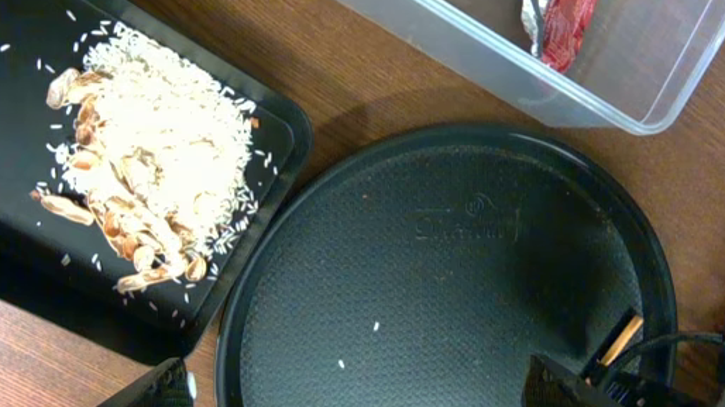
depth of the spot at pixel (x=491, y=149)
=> 0.343 metres
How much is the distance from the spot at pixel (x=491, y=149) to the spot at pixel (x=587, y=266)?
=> 0.127 metres
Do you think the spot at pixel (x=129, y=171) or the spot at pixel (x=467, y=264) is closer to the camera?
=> the spot at pixel (x=129, y=171)
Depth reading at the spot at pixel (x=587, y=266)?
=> 0.367 metres
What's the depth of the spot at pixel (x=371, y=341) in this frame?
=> 0.341 metres
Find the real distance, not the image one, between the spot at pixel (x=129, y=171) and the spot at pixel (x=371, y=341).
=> 0.207 metres
